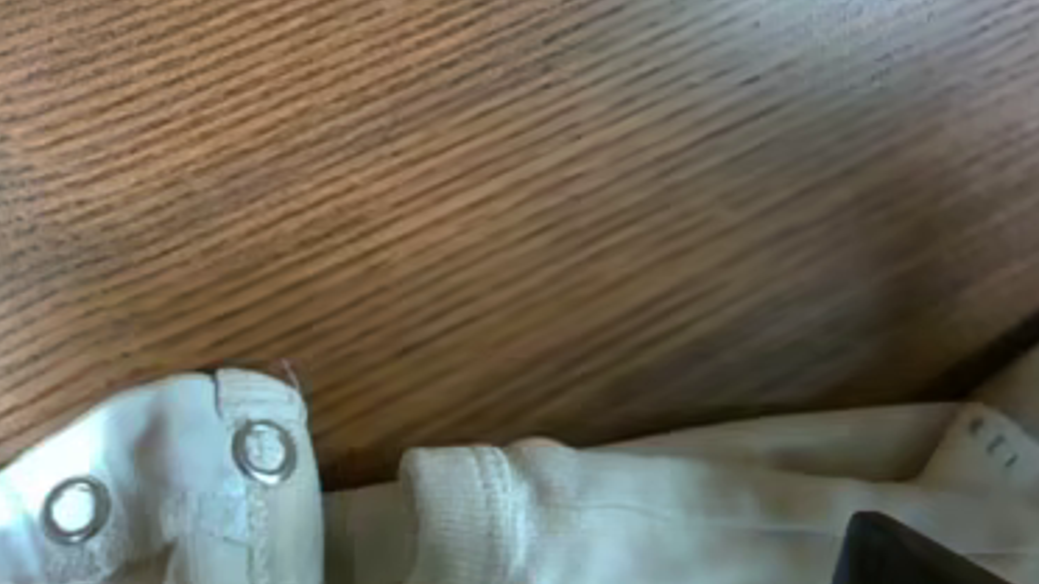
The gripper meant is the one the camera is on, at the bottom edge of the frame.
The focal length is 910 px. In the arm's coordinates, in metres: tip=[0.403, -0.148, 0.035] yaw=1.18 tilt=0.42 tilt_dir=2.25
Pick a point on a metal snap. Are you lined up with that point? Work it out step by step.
Metal snap: at (263, 445)
Going straight down, the gripper lands at: (335, 428)
Offset right in the image: about -0.011 m
Offset up in the image: about 0.001 m
Image right, in the arm's axes = (cos(yaw), sin(yaw)) = (cos(1.18), sin(1.18)) = (0.381, 0.925)
Image up, in the arm's axes = (-sin(yaw), cos(yaw)) = (-0.925, 0.381)
Move = offset right * image right + offset up * image up = -0.011 * (0.381, 0.925) + 0.001 * (-0.925, 0.381) = (-0.005, -0.010) m
Target = tip + move = (0.403, -0.148) + (-0.005, -0.010) = (0.398, -0.158) m
Distance to move = sqrt((-0.005)^2 + (-0.010)^2) = 0.011 m
Lined up (within 0.02 m)? 0.011 < 0.02, so yes
